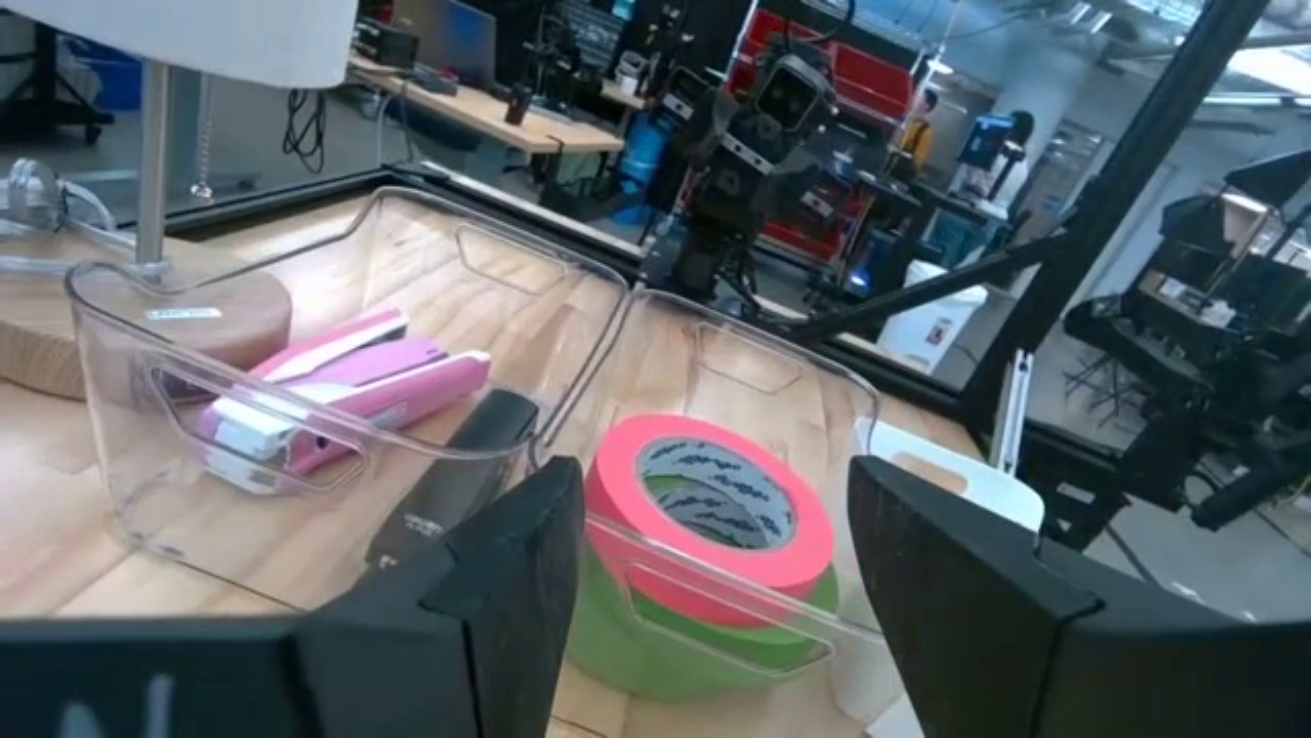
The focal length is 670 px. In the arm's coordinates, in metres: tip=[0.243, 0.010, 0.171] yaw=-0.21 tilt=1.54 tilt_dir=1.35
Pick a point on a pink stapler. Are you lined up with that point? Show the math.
Pink stapler: pixel (349, 380)
Going straight down, the gripper lands: below the picture
Error right in the picture ≈ -0.143 m
Error up in the picture ≈ 0.250 m
Picture right, in the arm's axes = (cos(yaw), sin(yaw)) = (cos(-0.21), sin(-0.21)) = (0.978, -0.208)
Picture up, in the arm's axes = (-sin(yaw), cos(yaw)) = (0.208, 0.978)
Move = error right × picture right + error up × picture up = -0.143 × (0.978, -0.208) + 0.250 × (0.208, 0.978) = (-0.088, 0.274) m
Goal = tip + move = (0.243, 0.010) + (-0.088, 0.274) = (0.155, 0.284) m
Length of the move = √((-0.088)² + 0.274²) = 0.288 m
Lined up (within 0.02 m)? 0.288 ≥ 0.02, so no
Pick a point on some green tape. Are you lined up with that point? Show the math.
Green tape: pixel (656, 626)
Going straight down, the gripper lands: below the picture
Error right in the picture ≈ 0.041 m
Error up in the picture ≈ 0.121 m
Picture right, in the arm's axes = (cos(yaw), sin(yaw)) = (cos(-0.21), sin(-0.21)) = (0.978, -0.208)
Picture up, in the arm's axes = (-sin(yaw), cos(yaw)) = (0.208, 0.978)
Move = error right × picture right + error up × picture up = 0.041 × (0.978, -0.208) + 0.121 × (0.208, 0.978) = (0.065, 0.110) m
Goal = tip + move = (0.243, 0.010) + (0.065, 0.110) = (0.308, 0.120) m
Length of the move = √(0.065² + 0.110²) = 0.128 m
Lined up (within 0.02 m)? 0.128 ≥ 0.02, so no
